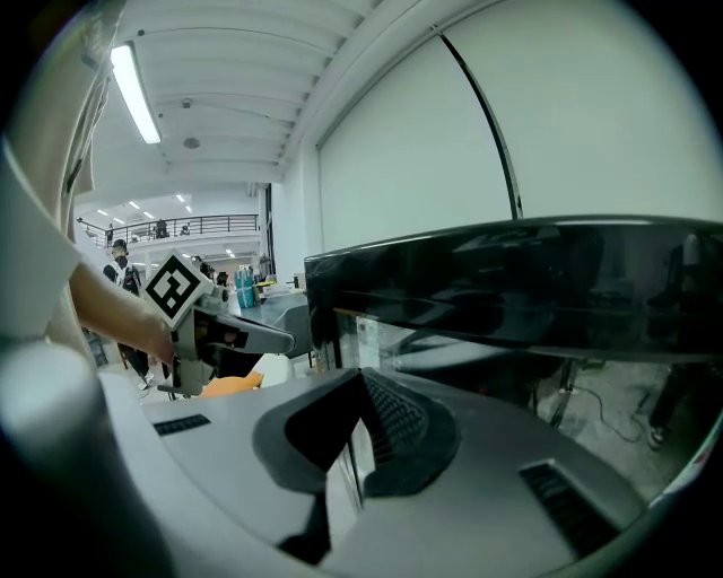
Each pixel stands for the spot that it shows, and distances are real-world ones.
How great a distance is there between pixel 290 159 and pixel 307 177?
750 millimetres

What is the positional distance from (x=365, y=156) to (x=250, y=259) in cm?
648.1

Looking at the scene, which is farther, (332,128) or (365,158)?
(332,128)

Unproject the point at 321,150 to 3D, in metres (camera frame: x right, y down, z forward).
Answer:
(-0.486, -1.577, 1.678)

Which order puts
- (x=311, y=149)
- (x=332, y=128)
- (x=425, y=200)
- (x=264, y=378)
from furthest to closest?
(x=311, y=149)
(x=332, y=128)
(x=264, y=378)
(x=425, y=200)

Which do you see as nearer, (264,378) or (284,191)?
(264,378)

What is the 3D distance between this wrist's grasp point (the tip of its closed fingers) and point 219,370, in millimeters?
219

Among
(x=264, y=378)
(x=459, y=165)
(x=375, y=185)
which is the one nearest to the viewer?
(x=459, y=165)

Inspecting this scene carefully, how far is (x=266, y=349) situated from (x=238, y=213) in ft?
24.811

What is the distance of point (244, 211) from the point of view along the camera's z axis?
18.294 ft

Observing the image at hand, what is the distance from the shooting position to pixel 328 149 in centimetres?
154.5

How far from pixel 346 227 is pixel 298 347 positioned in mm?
1049

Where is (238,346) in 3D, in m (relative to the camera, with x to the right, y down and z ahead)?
(-0.150, 0.075, 0.174)

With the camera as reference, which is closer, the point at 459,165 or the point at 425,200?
the point at 459,165

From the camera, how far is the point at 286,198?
2.304 metres

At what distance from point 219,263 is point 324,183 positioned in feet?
19.925

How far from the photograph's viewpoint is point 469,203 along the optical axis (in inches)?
25.57

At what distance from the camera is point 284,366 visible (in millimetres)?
949

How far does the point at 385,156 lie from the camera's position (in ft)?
3.203

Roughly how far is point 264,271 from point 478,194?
697.8cm

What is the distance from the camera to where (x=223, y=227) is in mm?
5194

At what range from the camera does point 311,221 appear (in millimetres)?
1771

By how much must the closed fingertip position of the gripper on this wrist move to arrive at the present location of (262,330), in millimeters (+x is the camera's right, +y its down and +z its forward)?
(-118, 4, 85)

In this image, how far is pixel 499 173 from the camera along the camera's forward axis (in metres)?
0.514

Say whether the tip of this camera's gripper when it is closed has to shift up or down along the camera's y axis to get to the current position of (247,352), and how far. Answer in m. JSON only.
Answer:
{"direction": "down", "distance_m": 0.032}

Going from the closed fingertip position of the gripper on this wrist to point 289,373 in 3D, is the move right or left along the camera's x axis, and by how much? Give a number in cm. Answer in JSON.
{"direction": "left", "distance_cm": 41.8}

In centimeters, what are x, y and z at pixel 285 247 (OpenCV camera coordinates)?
(-124.8, -59.3, 258.1)
